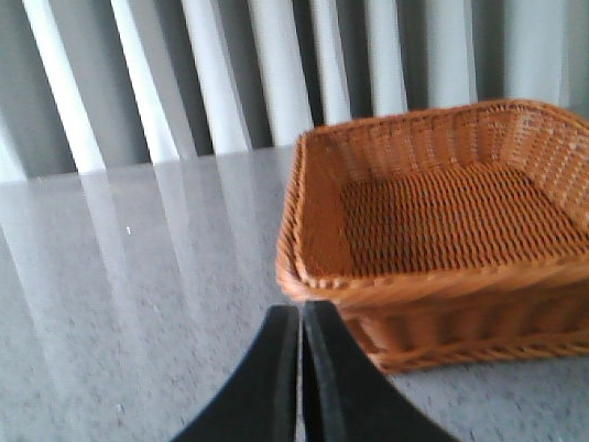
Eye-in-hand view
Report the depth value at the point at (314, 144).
53.0cm or so.
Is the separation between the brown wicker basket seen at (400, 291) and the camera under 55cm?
Yes
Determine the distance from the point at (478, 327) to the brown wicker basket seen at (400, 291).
Roughly 5.7cm in a straight line.
